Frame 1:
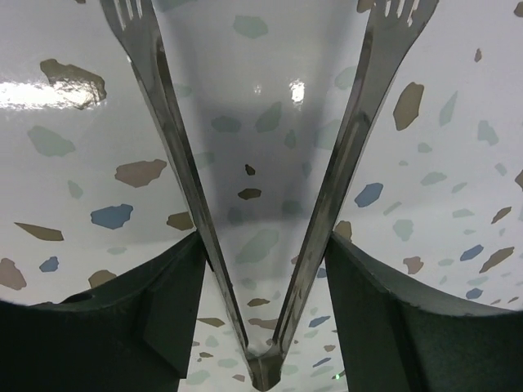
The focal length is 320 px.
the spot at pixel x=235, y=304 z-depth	188 millimeters
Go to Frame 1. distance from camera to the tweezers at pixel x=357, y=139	139 millimeters
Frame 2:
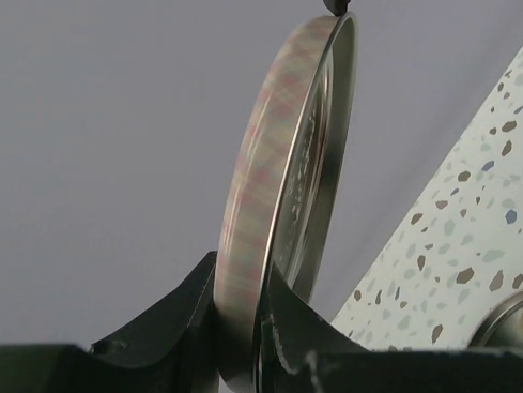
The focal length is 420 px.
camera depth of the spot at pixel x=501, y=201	409 millimeters
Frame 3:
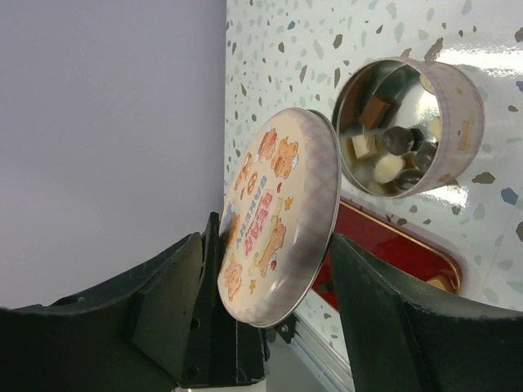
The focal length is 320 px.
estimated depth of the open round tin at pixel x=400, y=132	334 millimeters
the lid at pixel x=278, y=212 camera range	166 millimeters
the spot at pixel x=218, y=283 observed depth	219 millimeters
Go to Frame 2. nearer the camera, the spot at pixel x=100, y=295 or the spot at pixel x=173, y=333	the spot at pixel x=173, y=333
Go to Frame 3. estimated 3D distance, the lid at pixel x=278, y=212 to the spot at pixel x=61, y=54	628 millimeters
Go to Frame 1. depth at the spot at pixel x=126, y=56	106 millimeters
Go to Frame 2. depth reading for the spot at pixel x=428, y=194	525 millimeters
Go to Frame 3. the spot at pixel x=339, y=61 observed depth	422 millimeters
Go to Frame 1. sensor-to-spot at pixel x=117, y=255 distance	154 millimeters
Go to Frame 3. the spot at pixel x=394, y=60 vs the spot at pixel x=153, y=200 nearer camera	the spot at pixel x=394, y=60
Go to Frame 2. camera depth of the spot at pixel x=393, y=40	516 millimeters
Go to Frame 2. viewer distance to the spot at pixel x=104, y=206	534 millimeters
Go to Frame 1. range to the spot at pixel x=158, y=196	139 millimeters
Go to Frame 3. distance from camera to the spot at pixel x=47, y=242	684 millimeters
